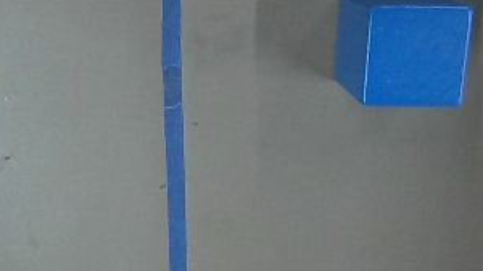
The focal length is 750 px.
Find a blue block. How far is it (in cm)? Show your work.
Position in the image: (403, 39)
Opposite edges: (337, 48), (469, 48)
Apparent span = 469 - 337 = 132 px
Actual span ≈ 6.4 cm
Depth = focal length × actual span / apparent span = 750 × 6.4 / 132 = 36.4 cm
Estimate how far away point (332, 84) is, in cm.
40.7
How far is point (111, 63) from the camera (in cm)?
40.2
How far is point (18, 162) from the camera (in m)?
0.415
